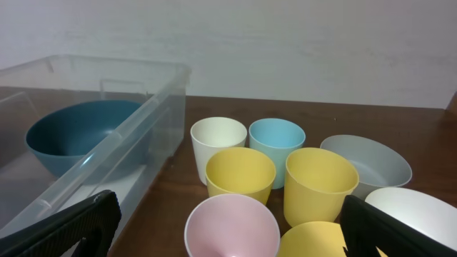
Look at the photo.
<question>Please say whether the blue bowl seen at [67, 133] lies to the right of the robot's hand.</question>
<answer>Nope</answer>
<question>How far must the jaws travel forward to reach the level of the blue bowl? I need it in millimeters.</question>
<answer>Approximately 252 millimeters</answer>
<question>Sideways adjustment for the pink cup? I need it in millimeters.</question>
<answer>Right by 5 millimeters</answer>
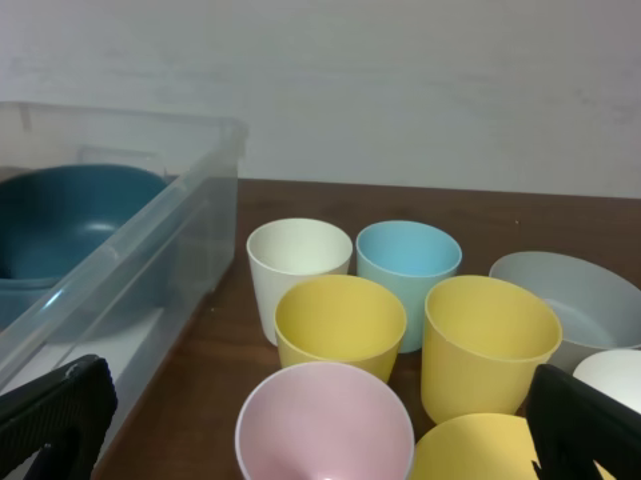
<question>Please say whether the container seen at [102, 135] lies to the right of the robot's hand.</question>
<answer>Nope</answer>
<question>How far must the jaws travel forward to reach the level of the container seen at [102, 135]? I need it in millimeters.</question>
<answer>Approximately 343 millimeters</answer>
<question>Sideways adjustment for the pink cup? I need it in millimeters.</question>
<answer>Right by 5 millimeters</answer>
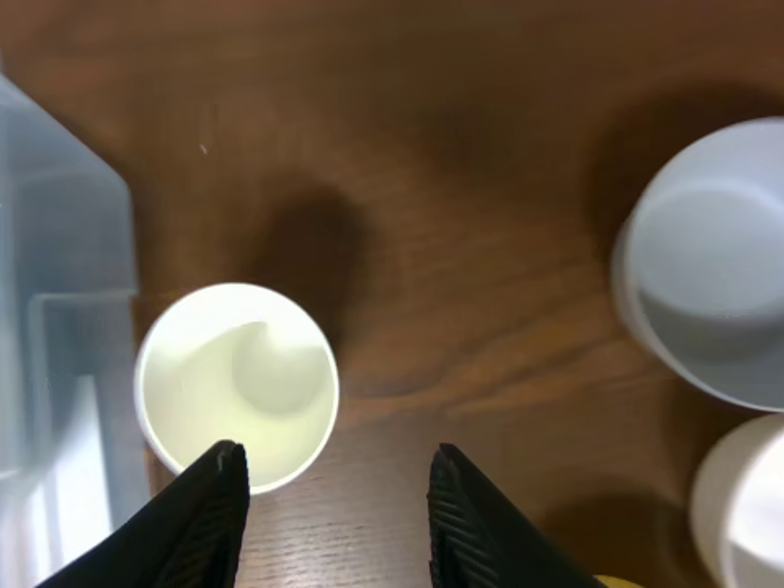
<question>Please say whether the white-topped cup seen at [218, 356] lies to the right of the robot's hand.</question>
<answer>Nope</answer>
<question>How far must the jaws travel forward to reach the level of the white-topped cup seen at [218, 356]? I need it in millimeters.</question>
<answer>Approximately 134 millimeters</answer>
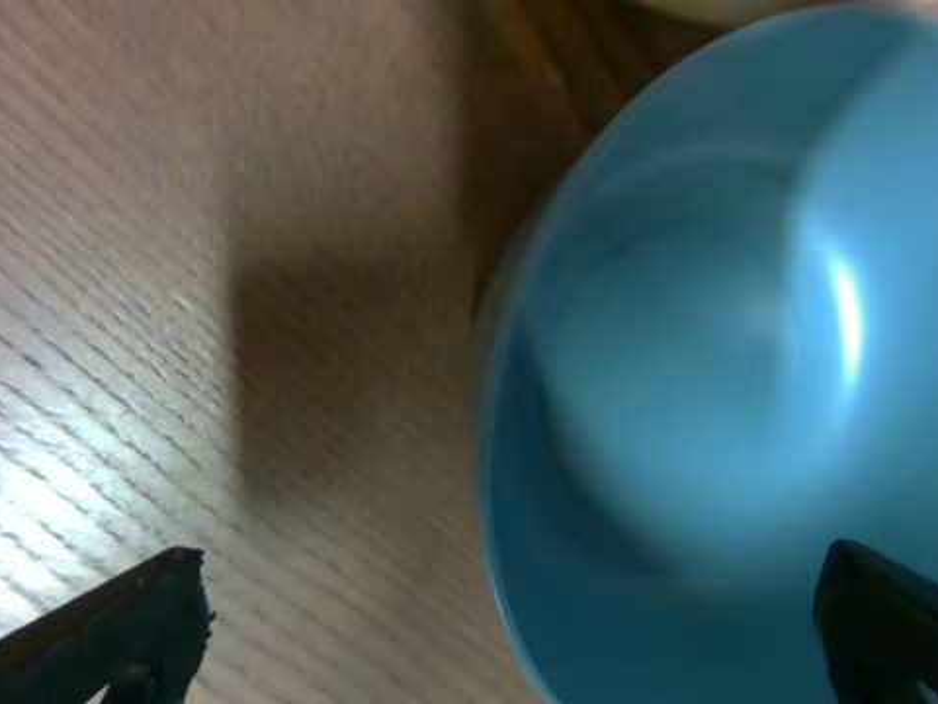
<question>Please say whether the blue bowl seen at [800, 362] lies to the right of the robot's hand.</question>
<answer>Yep</answer>
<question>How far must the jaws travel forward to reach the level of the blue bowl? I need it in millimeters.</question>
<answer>Approximately 114 millimeters</answer>
